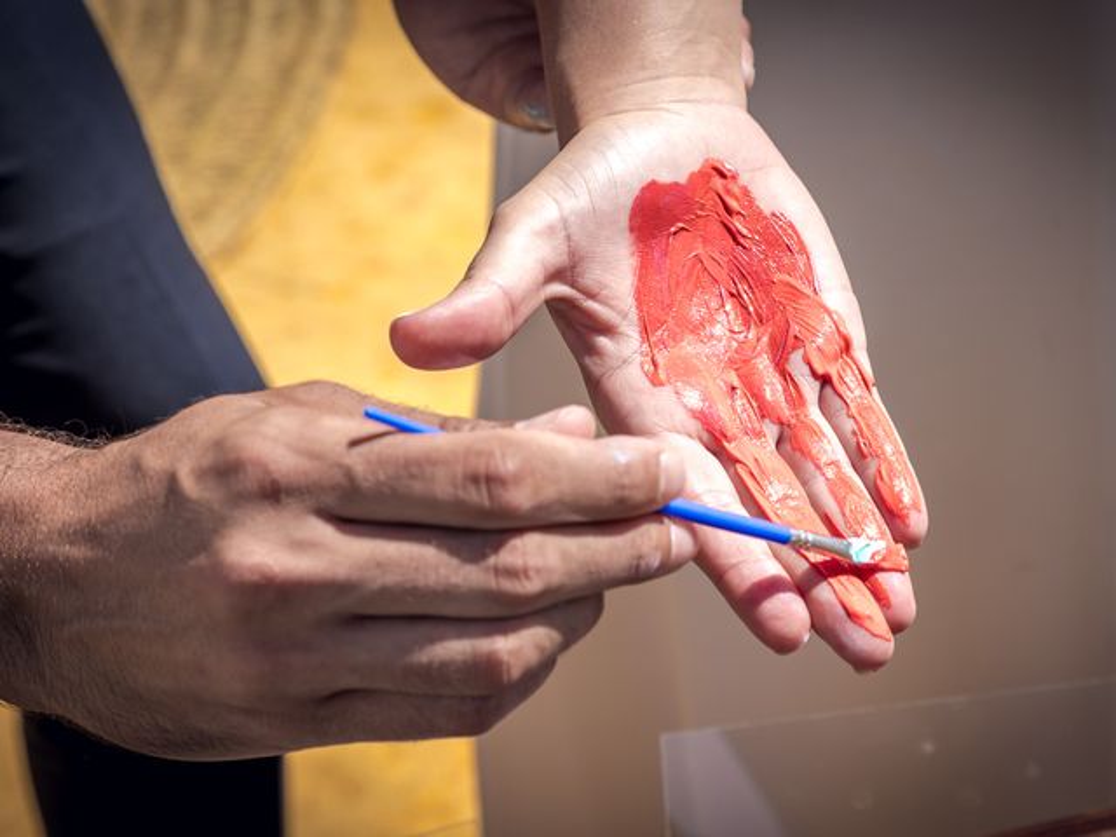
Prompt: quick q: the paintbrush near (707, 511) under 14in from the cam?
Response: No.

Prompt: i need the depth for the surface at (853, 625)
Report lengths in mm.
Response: About 514mm.

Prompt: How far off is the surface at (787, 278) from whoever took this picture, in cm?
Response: Estimated at 63.6cm.

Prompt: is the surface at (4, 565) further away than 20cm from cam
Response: Yes.

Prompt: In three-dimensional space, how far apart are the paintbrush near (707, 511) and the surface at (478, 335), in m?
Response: The distance is about 0.104m.

